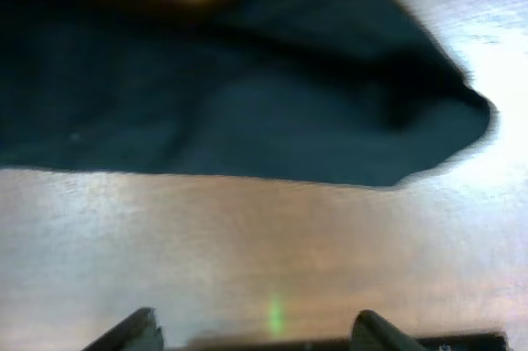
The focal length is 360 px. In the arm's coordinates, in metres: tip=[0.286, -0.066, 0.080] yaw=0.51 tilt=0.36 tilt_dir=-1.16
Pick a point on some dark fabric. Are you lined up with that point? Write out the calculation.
Dark fabric: pixel (306, 89)
Where the gripper would land: (264, 146)
Offset right in the image ≈ 0.015 m
Offset up in the image ≈ 0.025 m
Image right, in the arm's axes = (cos(yaw), sin(yaw)) = (cos(0.51), sin(0.51)) = (0.873, 0.488)
Image up, in the arm's axes = (-sin(yaw), cos(yaw)) = (-0.488, 0.873)
Move = offset right × image right + offset up × image up = 0.015 × (0.873, 0.488) + 0.025 × (-0.488, 0.873) = (0.001, 0.029) m
Goal = tip + move = (0.286, -0.066) + (0.001, 0.029) = (0.287, -0.037) m
Distance to move = √(0.001² + 0.029²) = 0.029 m
Lined up (within 0.02 m)? 0.029 ≥ 0.02, so no
